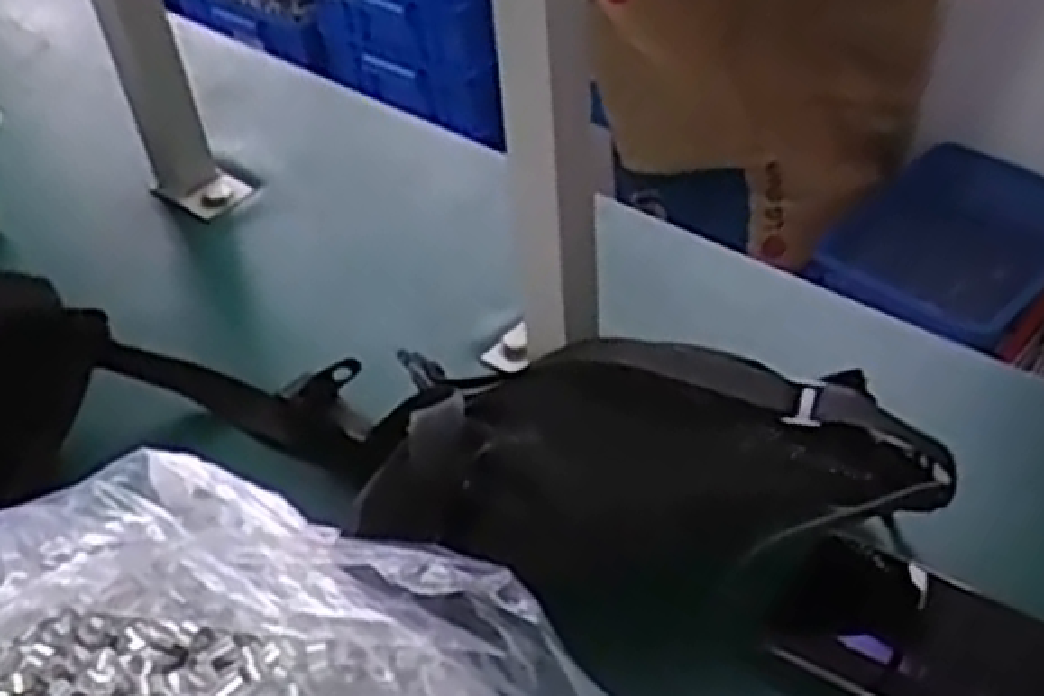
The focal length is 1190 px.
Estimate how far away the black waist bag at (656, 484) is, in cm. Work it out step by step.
Edges: (370, 443), (956, 470)
Actual size ≈ 26.8 cm
Size in the image = √((956 − 370)² + (470 − 443)²) = 587 px
Depth = focal length × actual size / size in the image = 1190 × 26.8 / 587 = 54.3 cm
